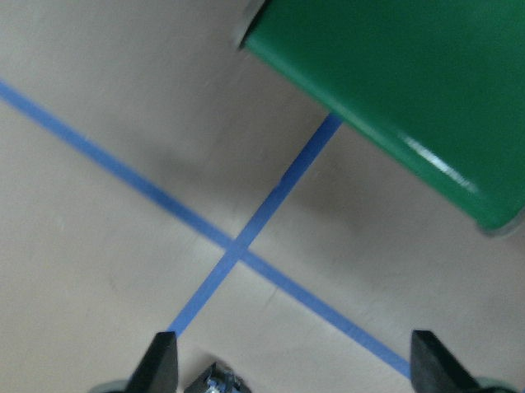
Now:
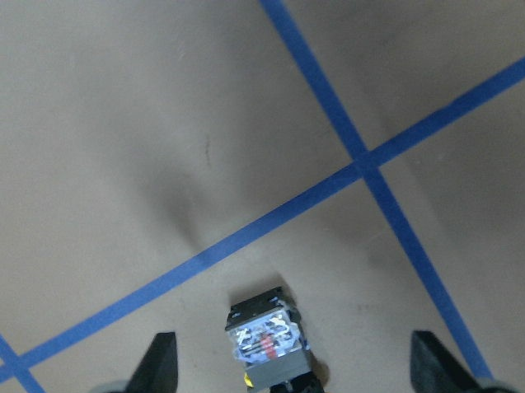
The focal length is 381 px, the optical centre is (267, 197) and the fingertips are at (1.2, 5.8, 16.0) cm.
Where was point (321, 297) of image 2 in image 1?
[249, 358]
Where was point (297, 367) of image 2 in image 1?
out of view
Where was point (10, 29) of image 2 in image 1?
out of view
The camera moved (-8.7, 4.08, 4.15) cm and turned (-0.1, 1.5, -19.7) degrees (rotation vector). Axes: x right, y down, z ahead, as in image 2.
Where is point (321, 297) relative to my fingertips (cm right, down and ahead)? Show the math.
In image 1: (249, 358)
Lens distortion: small
With the camera's turn undone = (249, 358) rotated by (0.1, -1.5, 19.7) degrees = (186, 341)
Shift in x = 186 − 321 = -135 px
Pixels from centre = 186 − 267 = -81 px
Depth = (focal length × move right − pixels from centre × move ahead) ÷ shift = (381 × (-8.7) − (-81) × 4.15) ÷ (-135) = (-3314.7 − (-336.15)) ÷ (-135) = -2978.55 ÷ (-135) = 22.1 cm
Right of the camera = (x − centre x) × depth ÷ focal length = (321 − 267) × 22.1 ÷ 381 = 3.1 cm
Down from the camera = (y − centre y) × depth ÷ focal length = (297 − 197) × 22.1 ÷ 381 = 5.8 cm
From the fingertips = (right, down, depth) − fingertips = (3.1, 5.8, 22.1) − (1.2, 5.8, 16.0) = (1.9, 0.0, 6.1) cm
Is that point where the fingertips would close? no
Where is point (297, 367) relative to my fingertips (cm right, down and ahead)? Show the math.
In image 1: out of view, so can't triangulate
Estimated depth ≈ 19.8 cm
Right of the camera = (x − centre x) × depth ÷ focal length = (297 − 267) × 19.8 ÷ 381 = 1.6 cm
Down from the camera = (y − centre y) × depth ÷ focal length = (367 − 197) × 19.8 ÷ 381 = 8.8 cm
From the fingertips = (right, down, depth) − fingertips = (1.6, 8.8, 19.8) − (1.2, 5.8, 16.0) = (0.4, 3.0, 3.8) cm
Is that point where the fingertips would close? no
